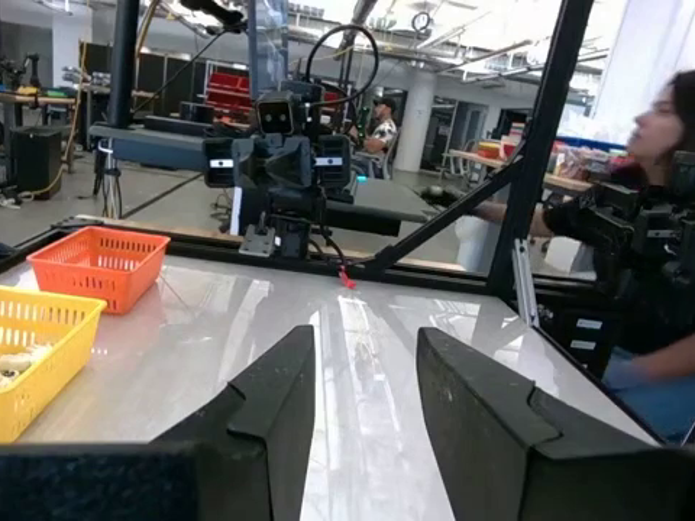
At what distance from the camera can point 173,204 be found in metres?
3.631

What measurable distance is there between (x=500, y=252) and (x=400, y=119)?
3799 mm

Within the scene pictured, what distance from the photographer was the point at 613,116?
3353 mm

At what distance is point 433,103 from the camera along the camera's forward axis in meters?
4.324

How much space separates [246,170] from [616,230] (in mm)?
639

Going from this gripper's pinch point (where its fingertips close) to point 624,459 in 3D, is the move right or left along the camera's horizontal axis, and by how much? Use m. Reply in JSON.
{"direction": "right", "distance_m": 0.021}

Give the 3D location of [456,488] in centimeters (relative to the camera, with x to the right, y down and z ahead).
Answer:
(1.9, 4.1, 8.3)

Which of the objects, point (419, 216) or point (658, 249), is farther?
point (419, 216)

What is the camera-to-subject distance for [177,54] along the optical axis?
4328 mm

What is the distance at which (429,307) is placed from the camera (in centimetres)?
70.2

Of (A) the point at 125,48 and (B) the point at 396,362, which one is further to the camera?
(A) the point at 125,48

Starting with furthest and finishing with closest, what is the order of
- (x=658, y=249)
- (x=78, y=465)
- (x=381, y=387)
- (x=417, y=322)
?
(x=658, y=249) > (x=417, y=322) > (x=381, y=387) > (x=78, y=465)

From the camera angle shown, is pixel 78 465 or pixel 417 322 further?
pixel 417 322

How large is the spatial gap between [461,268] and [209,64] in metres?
4.024

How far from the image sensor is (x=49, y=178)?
144.92 inches

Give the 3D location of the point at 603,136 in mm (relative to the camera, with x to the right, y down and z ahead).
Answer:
(1412, -686, 2656)

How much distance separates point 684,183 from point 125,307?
2.670ft

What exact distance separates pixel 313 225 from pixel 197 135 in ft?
1.914

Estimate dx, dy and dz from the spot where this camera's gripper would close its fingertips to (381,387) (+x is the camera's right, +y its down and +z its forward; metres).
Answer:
(0.028, 0.104, 0.352)

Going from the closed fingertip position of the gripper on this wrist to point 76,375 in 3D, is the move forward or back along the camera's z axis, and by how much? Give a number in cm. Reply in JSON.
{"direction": "forward", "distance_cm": 28.0}

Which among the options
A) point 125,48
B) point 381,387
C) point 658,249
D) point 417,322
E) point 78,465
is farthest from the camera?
point 125,48

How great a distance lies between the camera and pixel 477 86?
13.934 ft

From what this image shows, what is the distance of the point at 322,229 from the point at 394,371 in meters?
0.329

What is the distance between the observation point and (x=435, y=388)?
9.2 cm

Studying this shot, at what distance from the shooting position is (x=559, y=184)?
2257 millimetres

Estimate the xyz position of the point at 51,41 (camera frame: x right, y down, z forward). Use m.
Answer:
(-2.585, -1.916, 3.951)

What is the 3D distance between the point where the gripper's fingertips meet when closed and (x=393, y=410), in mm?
340
